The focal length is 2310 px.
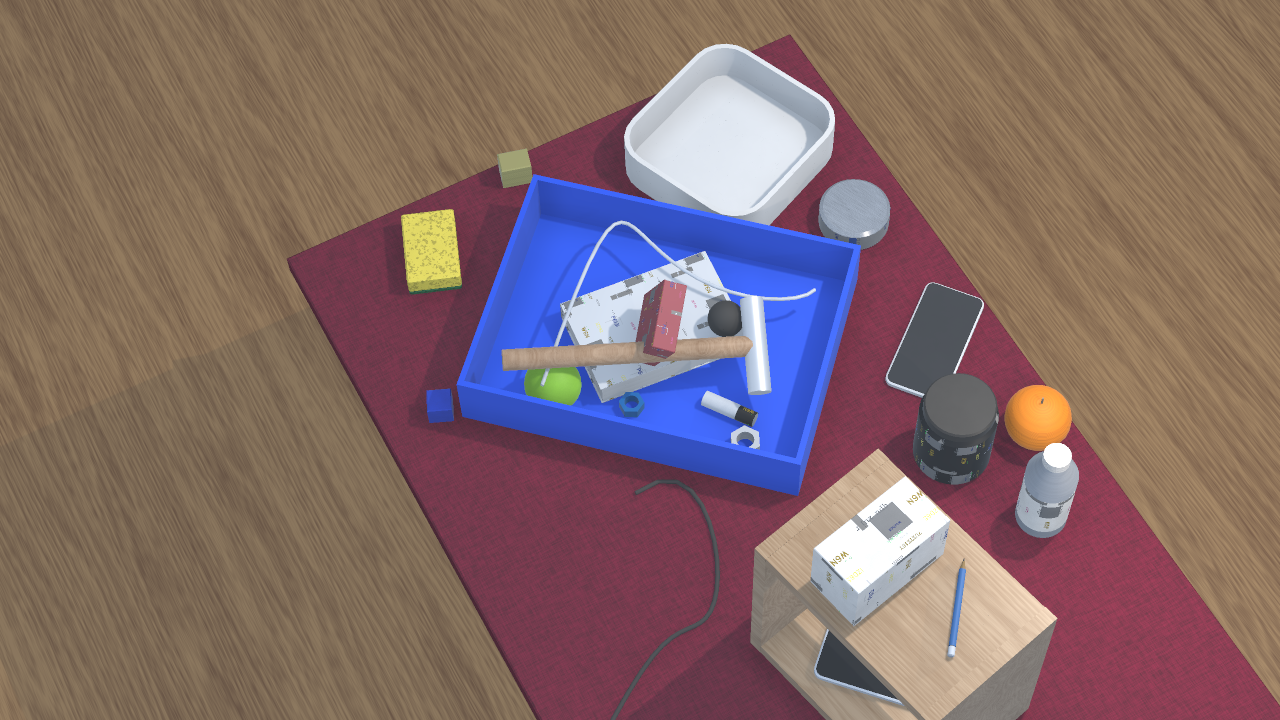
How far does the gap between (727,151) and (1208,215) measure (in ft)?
3.45

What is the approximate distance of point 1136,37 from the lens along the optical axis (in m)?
3.75

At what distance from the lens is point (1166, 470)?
10.993 ft

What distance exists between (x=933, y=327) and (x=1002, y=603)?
512 millimetres

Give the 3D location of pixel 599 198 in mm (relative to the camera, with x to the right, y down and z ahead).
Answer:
(-48, -192, 2753)

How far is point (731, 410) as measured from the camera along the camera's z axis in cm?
265.3

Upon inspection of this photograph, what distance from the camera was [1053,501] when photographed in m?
2.51

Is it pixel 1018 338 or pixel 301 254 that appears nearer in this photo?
pixel 301 254

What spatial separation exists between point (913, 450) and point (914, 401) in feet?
0.23

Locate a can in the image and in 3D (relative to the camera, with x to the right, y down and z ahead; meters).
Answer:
(854, 213), at (0.257, -0.176, 2.769)

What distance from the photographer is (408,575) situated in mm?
3293

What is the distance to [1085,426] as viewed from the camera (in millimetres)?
3391

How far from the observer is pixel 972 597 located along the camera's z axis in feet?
7.52

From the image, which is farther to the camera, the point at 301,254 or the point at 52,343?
the point at 52,343

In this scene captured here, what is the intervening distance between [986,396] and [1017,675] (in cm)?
35.3

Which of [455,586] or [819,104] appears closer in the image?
[819,104]

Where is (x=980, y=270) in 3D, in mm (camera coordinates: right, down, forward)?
(521, -137, 3532)

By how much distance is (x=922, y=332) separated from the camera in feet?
8.90
